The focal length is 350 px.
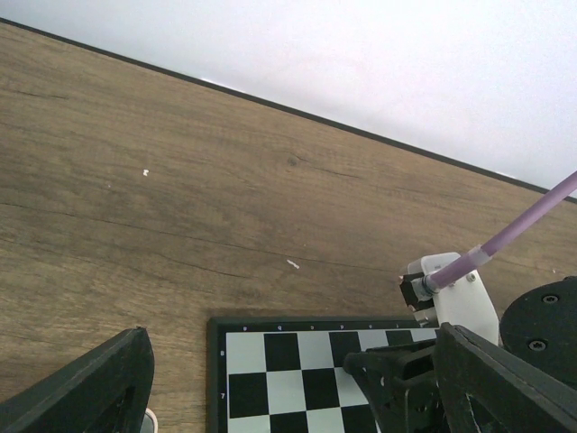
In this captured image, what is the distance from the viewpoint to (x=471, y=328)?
0.660ft

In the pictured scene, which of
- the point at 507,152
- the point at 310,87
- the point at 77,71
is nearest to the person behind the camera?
the point at 77,71

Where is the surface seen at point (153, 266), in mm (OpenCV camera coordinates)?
(-126, 43, 321)

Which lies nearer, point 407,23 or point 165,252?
point 165,252

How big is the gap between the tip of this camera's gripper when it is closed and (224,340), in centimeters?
21.6

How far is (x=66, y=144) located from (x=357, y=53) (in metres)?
0.363

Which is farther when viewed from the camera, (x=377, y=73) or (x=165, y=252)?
(x=377, y=73)

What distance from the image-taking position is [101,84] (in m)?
0.411

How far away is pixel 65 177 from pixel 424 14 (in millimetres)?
439

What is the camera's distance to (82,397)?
0.212 ft

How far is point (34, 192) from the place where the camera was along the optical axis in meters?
0.318

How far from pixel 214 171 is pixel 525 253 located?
47.1 cm

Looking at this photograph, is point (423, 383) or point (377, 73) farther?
point (377, 73)

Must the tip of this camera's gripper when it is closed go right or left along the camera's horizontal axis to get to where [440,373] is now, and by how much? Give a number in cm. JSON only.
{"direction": "right", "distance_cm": 3.8}

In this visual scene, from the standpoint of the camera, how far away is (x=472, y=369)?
0.245 ft

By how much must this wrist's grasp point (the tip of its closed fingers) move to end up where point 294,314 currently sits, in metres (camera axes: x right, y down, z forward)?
(0.002, 0.058, 0.251)

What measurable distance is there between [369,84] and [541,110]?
0.909ft

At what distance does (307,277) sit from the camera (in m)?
0.373

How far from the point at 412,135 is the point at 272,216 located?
0.317 meters

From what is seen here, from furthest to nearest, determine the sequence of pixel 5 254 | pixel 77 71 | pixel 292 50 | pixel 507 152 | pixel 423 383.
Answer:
pixel 507 152 > pixel 292 50 > pixel 77 71 > pixel 5 254 > pixel 423 383

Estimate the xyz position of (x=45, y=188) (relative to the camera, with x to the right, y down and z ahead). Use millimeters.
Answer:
(-228, -29, 324)

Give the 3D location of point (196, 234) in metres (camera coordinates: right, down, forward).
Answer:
(-0.095, 0.015, 0.353)

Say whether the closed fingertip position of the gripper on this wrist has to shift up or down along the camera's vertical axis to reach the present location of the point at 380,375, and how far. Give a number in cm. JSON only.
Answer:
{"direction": "down", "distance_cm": 7.6}

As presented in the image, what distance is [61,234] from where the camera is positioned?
0.307 meters

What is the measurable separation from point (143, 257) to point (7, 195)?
12.9cm

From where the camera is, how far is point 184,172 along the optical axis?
387 millimetres

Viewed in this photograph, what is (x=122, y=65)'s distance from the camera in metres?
0.438
